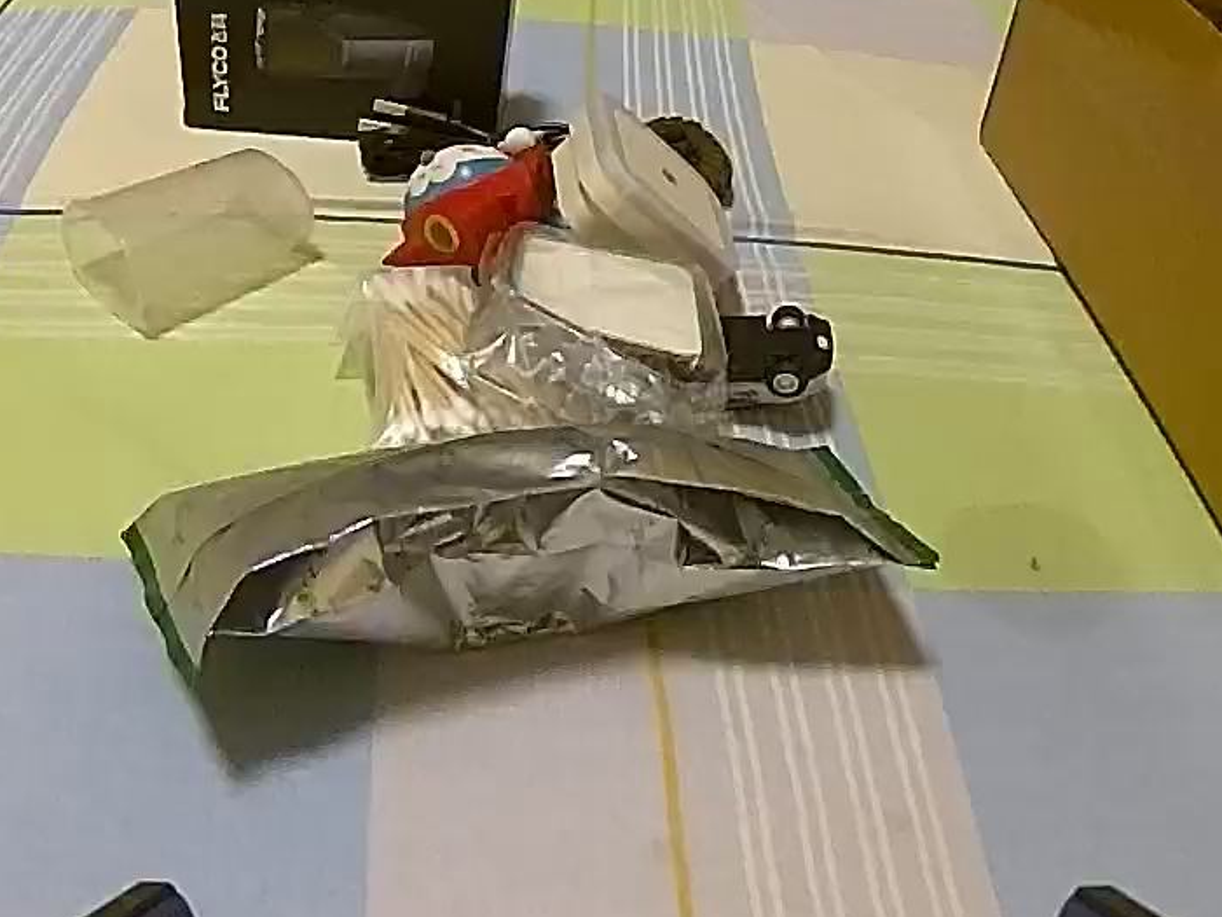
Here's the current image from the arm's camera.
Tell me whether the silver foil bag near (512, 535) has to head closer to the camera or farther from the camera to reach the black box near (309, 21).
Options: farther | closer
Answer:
farther
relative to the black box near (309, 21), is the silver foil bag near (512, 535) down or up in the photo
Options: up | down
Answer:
down
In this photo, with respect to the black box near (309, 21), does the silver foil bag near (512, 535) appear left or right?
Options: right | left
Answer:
right
